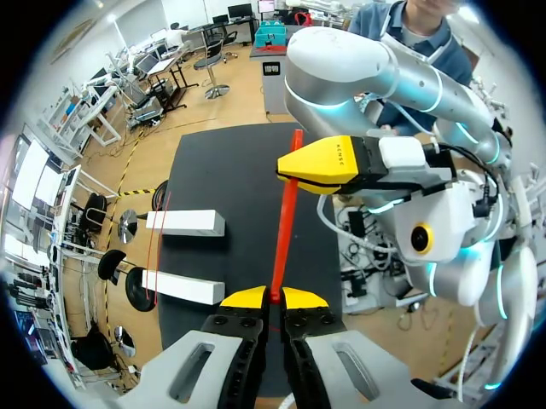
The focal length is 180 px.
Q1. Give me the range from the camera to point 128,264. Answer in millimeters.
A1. 1310 millimeters.

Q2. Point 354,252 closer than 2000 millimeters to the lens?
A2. Yes.

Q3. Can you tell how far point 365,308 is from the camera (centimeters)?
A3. 106.7 centimeters.

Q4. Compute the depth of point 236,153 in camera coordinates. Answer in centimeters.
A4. 73.6 centimeters.

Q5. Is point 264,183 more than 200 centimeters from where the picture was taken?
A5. No.

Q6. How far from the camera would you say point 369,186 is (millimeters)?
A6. 123 millimeters.

